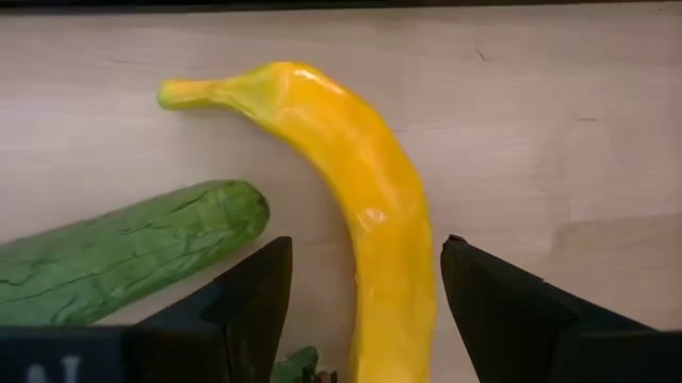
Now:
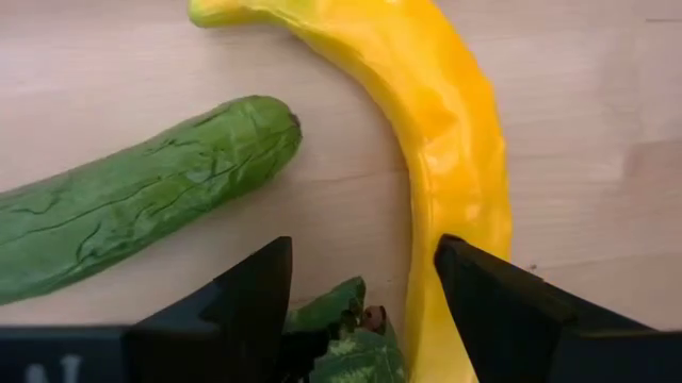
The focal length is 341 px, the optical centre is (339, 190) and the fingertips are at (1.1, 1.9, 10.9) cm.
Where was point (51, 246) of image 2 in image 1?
[27, 314]
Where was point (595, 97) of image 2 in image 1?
[529, 180]
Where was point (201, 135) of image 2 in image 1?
[177, 220]
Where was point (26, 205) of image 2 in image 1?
[4, 277]
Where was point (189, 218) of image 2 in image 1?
[160, 287]
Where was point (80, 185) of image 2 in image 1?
[59, 259]
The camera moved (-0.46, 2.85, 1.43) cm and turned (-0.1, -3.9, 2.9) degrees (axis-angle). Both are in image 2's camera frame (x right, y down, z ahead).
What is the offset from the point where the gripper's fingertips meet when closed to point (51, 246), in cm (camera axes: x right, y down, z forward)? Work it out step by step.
Same point in image 1: (27, 314)
Lens distortion: small
With the camera's turn undone = (27, 314) rotated by (0.1, 3.9, -2.9) degrees = (73, 321)
Disparity in y = 321 - 246 = 75 px
Pixels from centre = 321 - 190 = 131 px
Depth = (focal length * move down - pixels from centre * move ahead) / disparity = (341 * 2.85 - 131 * 1.43) / 75 = (971.85 - 187.33) / 75 = 784.52 / 75 = 10.5 cm
Right of the camera = (x - centre x) * depth / focal length = (51 - 339) * 10.5 / 341 = -8.9 cm
Down from the camera = (y - centre y) * depth / focal length = (246 - 190) * 10.5 / 341 = 1.7 cm
From the fingertips = (right, down, depth) - fingertips = (-8.9, 1.7, 10.5) - (1.1, 1.9, 10.9) = (-10.0, -0.2, -0.4) cm
Between the fingers? no
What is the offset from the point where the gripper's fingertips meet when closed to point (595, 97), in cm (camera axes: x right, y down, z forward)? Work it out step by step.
Same point in image 1: (529, 180)
Lens distortion: small
With the camera's turn undone = (529, 180) rotated by (0.1, 3.9, -2.9) degrees = (560, 168)
Disparity in y = 168 - 97 = 71 px
Pixels from centre = 168 - 190 = -22 px
Depth = (focal length * move down - pixels from centre * move ahead) / disparity = (341 * 2.85 - (-22) * 1.43) / 71 = (971.85 - (-31.46)) / 71 = 1003.31 / 71 = 14.1 cm
Right of the camera = (x - centre x) * depth / focal length = (595 - 339) * 14.1 / 341 = 10.6 cm
Down from the camera = (y - centre y) * depth / focal length = (97 - 190) * 14.1 / 341 = -3.8 cm
From the fingertips = (right, down, depth) - fingertips = (10.6, -3.8, 14.1) - (1.1, 1.9, 10.9) = (9.5, -5.7, 3.2) cm
Between the fingers? no
